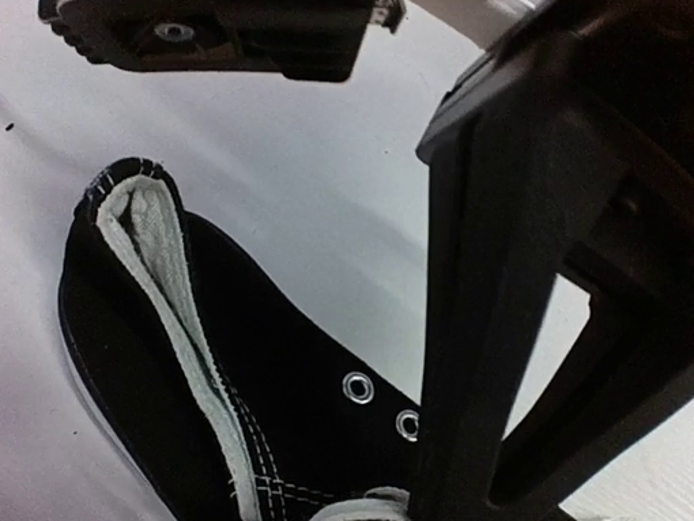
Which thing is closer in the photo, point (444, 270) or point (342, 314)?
point (444, 270)

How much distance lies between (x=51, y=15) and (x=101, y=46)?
0.044 feet

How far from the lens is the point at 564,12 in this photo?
60 mm

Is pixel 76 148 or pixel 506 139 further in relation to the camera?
pixel 76 148

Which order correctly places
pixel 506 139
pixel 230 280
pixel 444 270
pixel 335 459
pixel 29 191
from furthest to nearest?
pixel 29 191
pixel 230 280
pixel 335 459
pixel 444 270
pixel 506 139

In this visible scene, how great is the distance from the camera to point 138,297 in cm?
10.5

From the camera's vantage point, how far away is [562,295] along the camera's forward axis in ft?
0.687

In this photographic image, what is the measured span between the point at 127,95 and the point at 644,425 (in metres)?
0.229

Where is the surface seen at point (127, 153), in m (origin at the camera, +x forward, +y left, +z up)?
(0.178, 0.093, 0.046)

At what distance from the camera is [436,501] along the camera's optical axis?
0.235 ft

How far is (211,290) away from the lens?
4.71 inches

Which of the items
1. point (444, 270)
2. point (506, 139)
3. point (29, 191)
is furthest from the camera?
point (29, 191)

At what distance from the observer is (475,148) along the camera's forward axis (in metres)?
0.065

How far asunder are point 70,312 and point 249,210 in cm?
8.7

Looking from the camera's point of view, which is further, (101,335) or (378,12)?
(101,335)

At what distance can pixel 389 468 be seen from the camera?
4.23 inches

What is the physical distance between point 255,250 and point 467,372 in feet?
0.395

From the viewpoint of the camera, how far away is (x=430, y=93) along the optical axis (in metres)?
0.264

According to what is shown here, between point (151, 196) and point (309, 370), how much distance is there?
0.058m

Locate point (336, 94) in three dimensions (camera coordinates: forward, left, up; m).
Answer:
(0.236, 0.006, 0.088)

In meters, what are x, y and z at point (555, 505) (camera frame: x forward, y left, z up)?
(0.070, -0.038, -0.045)

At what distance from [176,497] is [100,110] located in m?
0.170

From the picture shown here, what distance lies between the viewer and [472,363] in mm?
65
